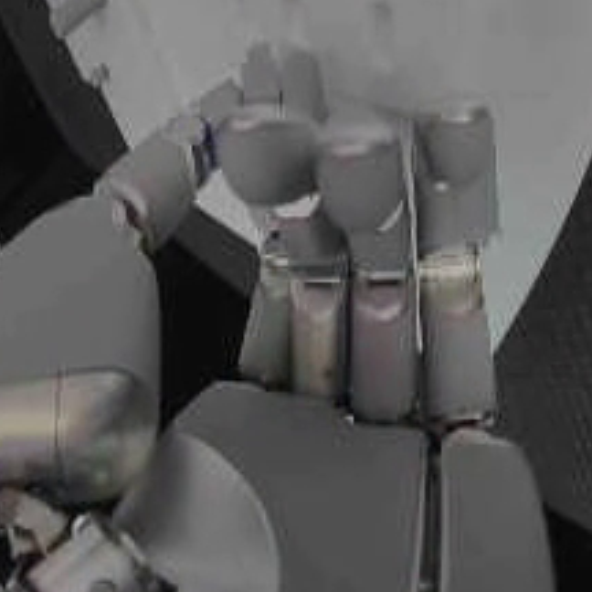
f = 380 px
Question: I want to know how far the surface at (289, 1) is from the camera. Use mm. Tell me briefly.
Answer: Depth: 121 millimeters.

Question: What's the depth to the surface at (445, 69)? Use mm. Tell me briefly.
Answer: About 108 millimeters from the camera.

Question: Along the viewing direction, how far away is the surface at (508, 97)? Use mm. Tell me briefly.
Answer: About 108 millimeters from the camera.

Question: Depth order question: does the surface at (530, 201) come after the surface at (530, 89) going away from the camera? Answer yes or no.
Answer: yes

Question: What is the Euclidean distance between the surface at (322, 9) and the surface at (508, 97)? Use mm. Tell me briefly.
Answer: approx 70 millimeters

Question: How far into the scene is the surface at (412, 83), counting from the camera? Use mm. Tell me briefly.
Answer: I'd say 119 millimeters.

Question: What distance separates the surface at (322, 9) from the camera? Use mm. Tell me briefly.
Answer: Roughly 116 millimeters from the viewpoint.

